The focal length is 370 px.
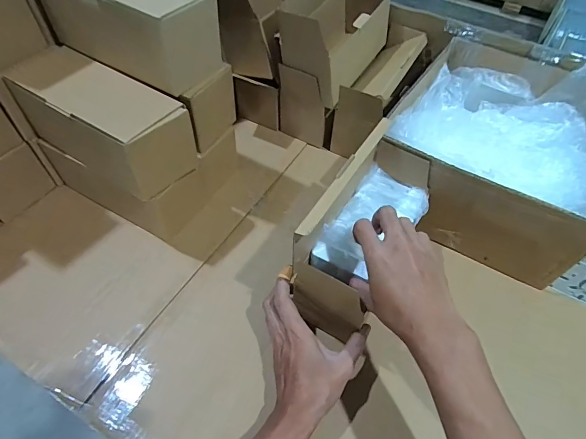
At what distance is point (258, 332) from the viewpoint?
1.591ft

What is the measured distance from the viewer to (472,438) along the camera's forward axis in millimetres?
276

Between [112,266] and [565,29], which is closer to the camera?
[112,266]

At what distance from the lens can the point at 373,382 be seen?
45.0cm

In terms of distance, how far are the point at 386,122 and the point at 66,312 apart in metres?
0.481

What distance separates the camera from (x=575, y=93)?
594mm

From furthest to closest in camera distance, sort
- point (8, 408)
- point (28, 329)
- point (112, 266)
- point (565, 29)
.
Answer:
point (565, 29) → point (8, 408) → point (112, 266) → point (28, 329)

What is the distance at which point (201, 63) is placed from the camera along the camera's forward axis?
48.2 centimetres

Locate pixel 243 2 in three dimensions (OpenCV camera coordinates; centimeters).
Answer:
(-7.2, -32.2, 55.1)

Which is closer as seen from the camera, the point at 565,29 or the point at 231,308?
the point at 231,308

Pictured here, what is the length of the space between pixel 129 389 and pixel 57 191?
1.174 feet

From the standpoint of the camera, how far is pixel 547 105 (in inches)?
23.76

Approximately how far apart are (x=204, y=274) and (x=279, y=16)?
1.277 feet

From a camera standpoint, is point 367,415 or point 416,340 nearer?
point 416,340

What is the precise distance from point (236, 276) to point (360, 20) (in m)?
0.448

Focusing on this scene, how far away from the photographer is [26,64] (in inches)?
19.38

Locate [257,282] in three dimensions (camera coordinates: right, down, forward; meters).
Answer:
(-0.050, 0.089, 0.529)

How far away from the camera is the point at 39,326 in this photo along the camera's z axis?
47.5 cm

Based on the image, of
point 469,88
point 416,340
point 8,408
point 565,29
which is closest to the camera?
point 416,340

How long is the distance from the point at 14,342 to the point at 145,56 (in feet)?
1.260

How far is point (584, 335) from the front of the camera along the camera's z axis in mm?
550

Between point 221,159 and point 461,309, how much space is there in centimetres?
52.5

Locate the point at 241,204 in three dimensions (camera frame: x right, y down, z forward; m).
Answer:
(-0.086, -0.026, 0.625)
